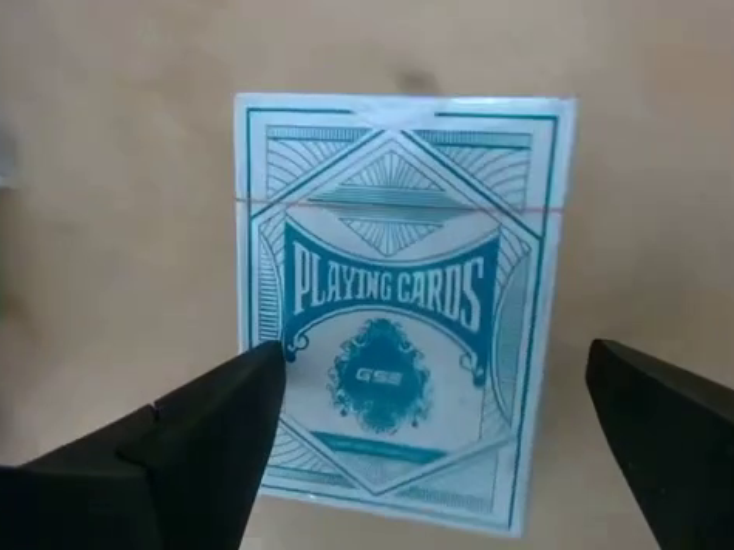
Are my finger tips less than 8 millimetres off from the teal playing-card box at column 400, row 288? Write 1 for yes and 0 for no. 0
